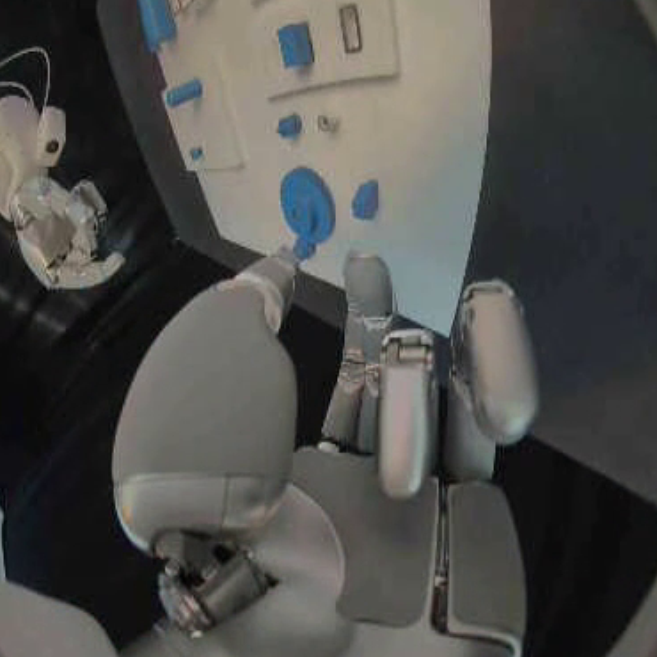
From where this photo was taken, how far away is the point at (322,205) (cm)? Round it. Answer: The camera is 19 cm from the point at (322,205).
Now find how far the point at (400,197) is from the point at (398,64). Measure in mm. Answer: ~74 mm
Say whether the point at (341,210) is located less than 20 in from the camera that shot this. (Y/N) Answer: Y
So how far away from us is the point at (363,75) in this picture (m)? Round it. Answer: Around 0.11 m.
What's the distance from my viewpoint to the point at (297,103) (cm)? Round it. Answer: Maybe 16 cm.
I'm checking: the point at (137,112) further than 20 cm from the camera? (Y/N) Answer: Y
